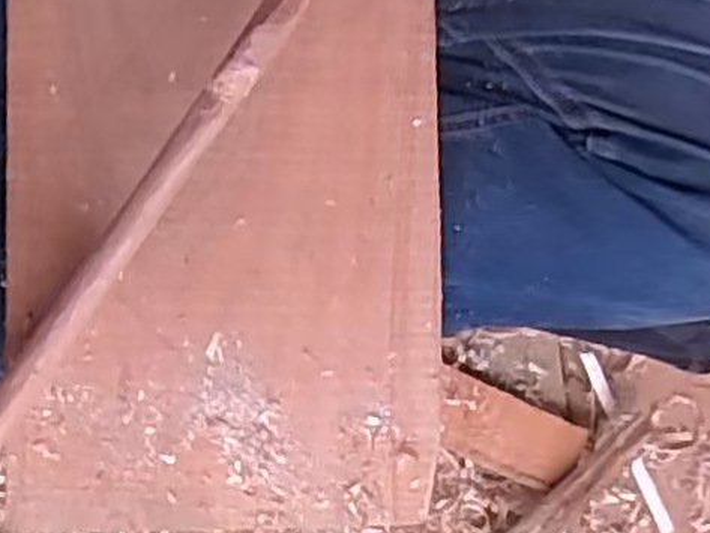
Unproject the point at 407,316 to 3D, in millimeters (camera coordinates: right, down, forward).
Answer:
(23, 23, 425)

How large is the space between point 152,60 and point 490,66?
0.160 metres

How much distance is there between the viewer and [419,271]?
428 millimetres

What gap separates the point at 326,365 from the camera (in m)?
0.417

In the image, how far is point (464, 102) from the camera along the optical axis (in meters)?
0.442

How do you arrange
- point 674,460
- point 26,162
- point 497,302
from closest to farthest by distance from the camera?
point 26,162
point 497,302
point 674,460

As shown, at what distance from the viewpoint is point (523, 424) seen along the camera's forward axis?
584 millimetres

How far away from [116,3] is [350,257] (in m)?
0.161

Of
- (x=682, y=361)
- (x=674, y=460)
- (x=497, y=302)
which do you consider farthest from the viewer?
(x=674, y=460)

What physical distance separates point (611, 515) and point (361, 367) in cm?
26.1

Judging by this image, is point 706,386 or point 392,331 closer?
point 392,331

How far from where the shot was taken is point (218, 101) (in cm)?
29.8

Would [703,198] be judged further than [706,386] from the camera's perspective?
No

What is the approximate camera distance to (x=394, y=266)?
425 millimetres

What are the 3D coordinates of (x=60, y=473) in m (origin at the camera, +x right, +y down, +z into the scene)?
(-0.134, 0.094, 0.395)

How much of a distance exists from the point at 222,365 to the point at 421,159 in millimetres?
134

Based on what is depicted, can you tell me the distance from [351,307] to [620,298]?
0.125m

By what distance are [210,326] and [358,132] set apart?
0.114 metres

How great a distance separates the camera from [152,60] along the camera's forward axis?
1.335ft

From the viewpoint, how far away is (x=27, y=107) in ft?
1.303

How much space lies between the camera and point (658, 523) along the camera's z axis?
23.63 inches

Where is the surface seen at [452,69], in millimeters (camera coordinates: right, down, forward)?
(46, -96, 449)
